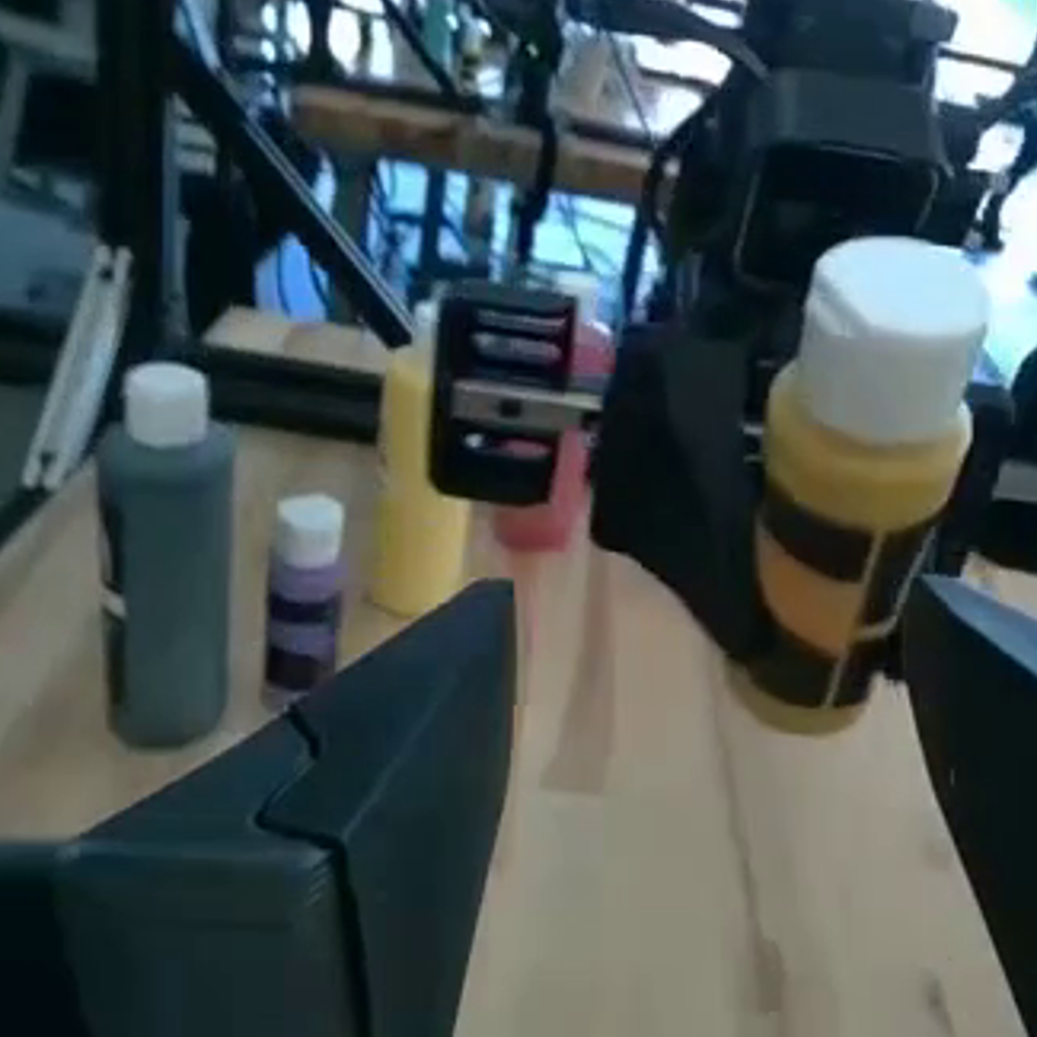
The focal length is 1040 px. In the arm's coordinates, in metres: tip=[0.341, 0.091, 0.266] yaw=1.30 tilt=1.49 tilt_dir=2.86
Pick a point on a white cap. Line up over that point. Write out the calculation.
White cap: at (901, 298)
Spot straight below the gripper: below the picture
Offset right in the picture ~ 0.024 m
Offset up in the picture ~ 0.054 m
Picture right, in the arm's axes = (cos(yaw), sin(yaw)) = (cos(1.30), sin(1.30)) = (0.267, 0.964)
Picture up, in the arm's axes = (-sin(yaw), cos(yaw)) = (-0.964, 0.267)
Move = offset right * picture right + offset up * picture up = 0.024 * (0.267, 0.964) + 0.054 * (-0.964, 0.267) = (-0.046, 0.038) m
Goal = tip + move = (0.341, 0.091) + (-0.046, 0.038) = (0.295, 0.129) m
Length of the move = sqrt((-0.046)**2 + 0.038**2) = 0.060 m
Lined up before the move (within 0.02 m)? 0.060 >= 0.02, so no
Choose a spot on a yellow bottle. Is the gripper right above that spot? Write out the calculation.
Yellow bottle: at (425, 521)
Spot straight below the gripper: below the picture
Offset right in the picture ~ -0.089 m
Offset up in the picture ~ 0.371 m
Picture right, in the arm's axes = (cos(yaw), sin(yaw)) = (cos(1.30), sin(1.30)) = (0.267, 0.964)
Picture up, in the arm's axes = (-sin(yaw), cos(yaw)) = (-0.964, 0.267)
Move = offset right * picture right + offset up * picture up = -0.089 * (0.267, 0.964) + 0.371 * (-0.964, 0.267) = (-0.381, 0.013) m
Goal = tip + move = (0.341, 0.091) + (-0.381, 0.013) = (-0.040, 0.104) m
Length of the move = sqrt((-0.381)**2 + 0.013**2) = 0.381 m
Lined up (within 0.02 m)? 0.381 >= 0.02, so no
